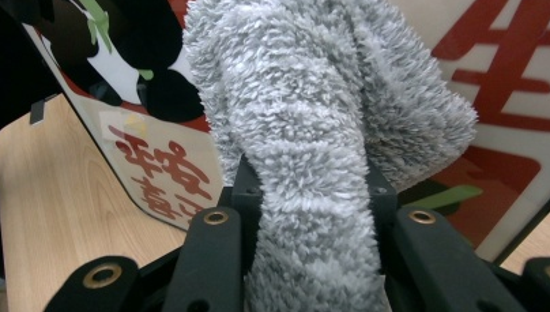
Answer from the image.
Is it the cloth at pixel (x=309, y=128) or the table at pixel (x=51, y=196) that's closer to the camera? The cloth.
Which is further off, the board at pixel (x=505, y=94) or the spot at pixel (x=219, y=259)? The board at pixel (x=505, y=94).
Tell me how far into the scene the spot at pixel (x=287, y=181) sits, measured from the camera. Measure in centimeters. 7.6 cm.
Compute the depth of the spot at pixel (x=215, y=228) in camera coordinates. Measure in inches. 2.7 in.
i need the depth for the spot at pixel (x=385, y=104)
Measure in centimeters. 8.6 cm.
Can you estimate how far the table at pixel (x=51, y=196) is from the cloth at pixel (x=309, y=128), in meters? 0.419 m.
